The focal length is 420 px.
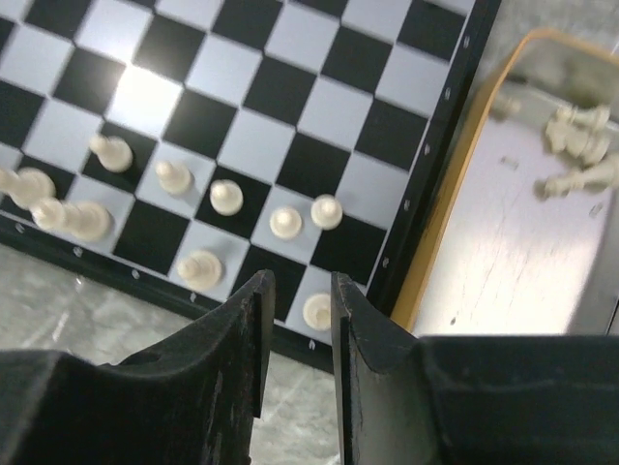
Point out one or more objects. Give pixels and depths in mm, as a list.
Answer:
- tan tray (519, 262): 229 mm

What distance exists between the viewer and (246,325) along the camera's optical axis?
0.12 meters

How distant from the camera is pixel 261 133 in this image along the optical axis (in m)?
0.22

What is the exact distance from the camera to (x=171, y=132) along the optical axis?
0.22 m

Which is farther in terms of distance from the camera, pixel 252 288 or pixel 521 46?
pixel 521 46

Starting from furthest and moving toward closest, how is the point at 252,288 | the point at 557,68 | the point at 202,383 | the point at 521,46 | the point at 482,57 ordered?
the point at 482,57, the point at 557,68, the point at 521,46, the point at 252,288, the point at 202,383

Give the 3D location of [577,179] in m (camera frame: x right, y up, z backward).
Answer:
(0.145, 0.029, -0.223)

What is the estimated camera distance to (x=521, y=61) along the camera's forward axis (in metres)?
0.22

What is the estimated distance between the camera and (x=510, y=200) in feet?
0.76

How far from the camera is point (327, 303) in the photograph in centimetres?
21.1

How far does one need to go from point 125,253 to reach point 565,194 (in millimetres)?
240

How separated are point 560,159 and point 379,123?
0.355ft

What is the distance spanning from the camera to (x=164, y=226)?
0.21 meters

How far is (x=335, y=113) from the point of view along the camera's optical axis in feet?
0.72

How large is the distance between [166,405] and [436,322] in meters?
0.19

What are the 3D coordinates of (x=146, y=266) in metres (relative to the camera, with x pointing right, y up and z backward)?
(-0.082, -0.017, -0.212)

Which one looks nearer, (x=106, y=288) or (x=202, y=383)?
(x=202, y=383)

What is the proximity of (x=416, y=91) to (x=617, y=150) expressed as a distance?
0.12m
